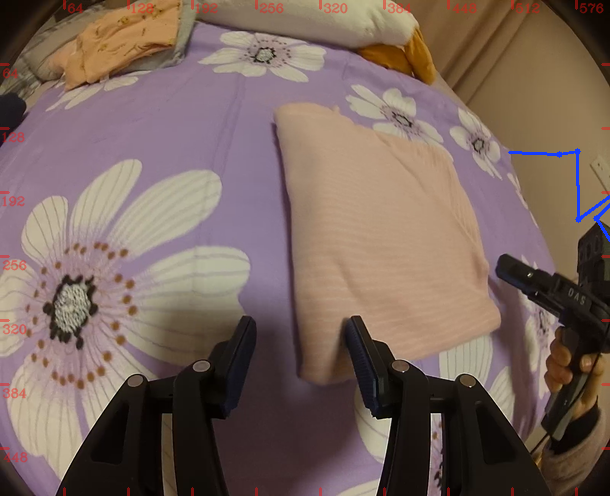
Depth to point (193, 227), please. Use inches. 5.8
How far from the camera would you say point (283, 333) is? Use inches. 5.2
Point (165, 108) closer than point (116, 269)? No
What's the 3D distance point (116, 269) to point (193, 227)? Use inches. 2.4
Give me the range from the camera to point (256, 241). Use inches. 6.1
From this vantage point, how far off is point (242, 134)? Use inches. 8.2
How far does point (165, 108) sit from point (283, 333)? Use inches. 11.2
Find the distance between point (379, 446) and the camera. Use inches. 4.4
